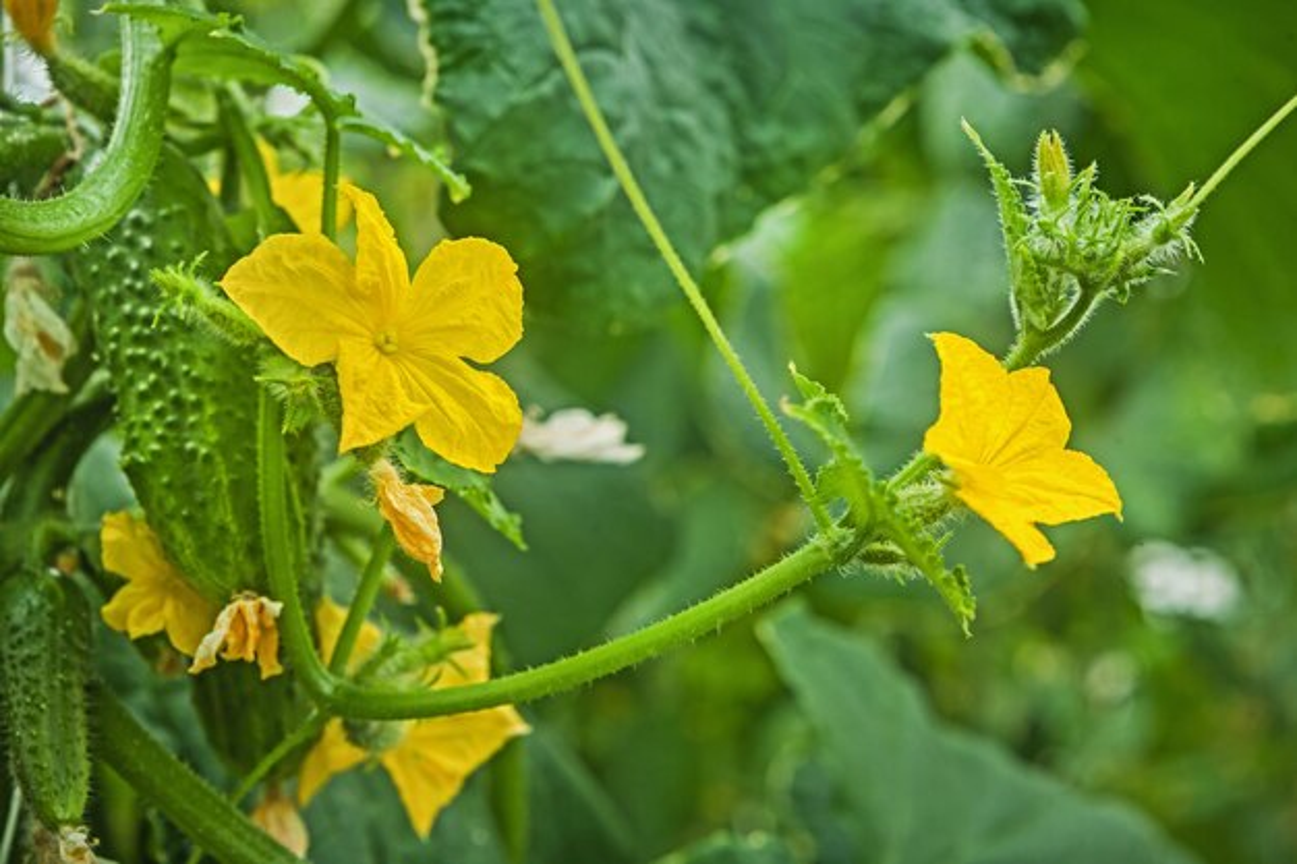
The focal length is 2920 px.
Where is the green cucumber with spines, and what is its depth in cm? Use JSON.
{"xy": [191, 436], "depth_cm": 49.3}
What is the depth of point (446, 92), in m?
0.607
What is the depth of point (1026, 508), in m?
0.457
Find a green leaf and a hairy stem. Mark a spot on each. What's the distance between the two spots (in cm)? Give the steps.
Green leaf: at (838, 444), depth: about 45.1 cm
Hairy stem: at (595, 655), depth: about 47.4 cm
Difference in the image plane: about 5.1 cm
Depth difference = 47.4 - 45.1 = 2.3 cm
Total distance = sqrt(difference in the image plane^2 + depth difference^2) = sqrt(5.1^2 + 2.3^2) = 5.6 cm
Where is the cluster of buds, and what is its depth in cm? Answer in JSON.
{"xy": [1078, 239], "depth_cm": 46.5}
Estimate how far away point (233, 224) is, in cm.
52.2
